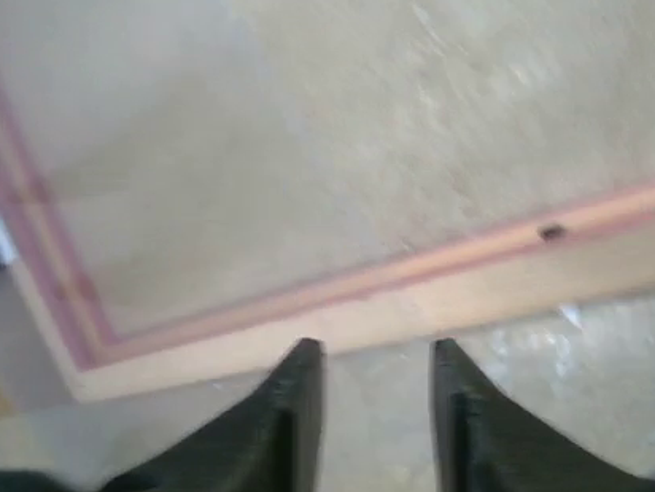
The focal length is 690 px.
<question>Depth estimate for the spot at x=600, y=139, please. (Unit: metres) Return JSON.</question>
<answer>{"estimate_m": 0.168}</answer>
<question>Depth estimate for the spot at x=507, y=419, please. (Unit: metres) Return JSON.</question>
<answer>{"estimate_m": 0.094}</answer>
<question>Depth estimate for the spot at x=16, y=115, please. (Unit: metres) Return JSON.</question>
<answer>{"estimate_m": 0.318}</answer>
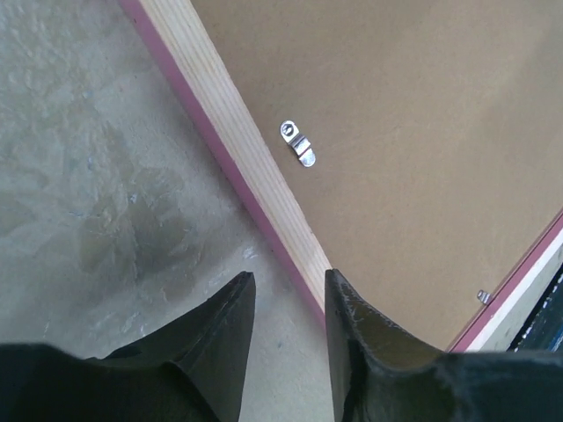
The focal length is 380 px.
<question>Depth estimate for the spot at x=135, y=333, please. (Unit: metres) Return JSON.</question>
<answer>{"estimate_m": 0.159}</answer>
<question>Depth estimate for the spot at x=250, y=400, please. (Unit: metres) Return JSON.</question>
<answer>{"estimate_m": 0.196}</answer>
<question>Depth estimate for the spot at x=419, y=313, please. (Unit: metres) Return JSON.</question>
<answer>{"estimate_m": 0.241}</answer>
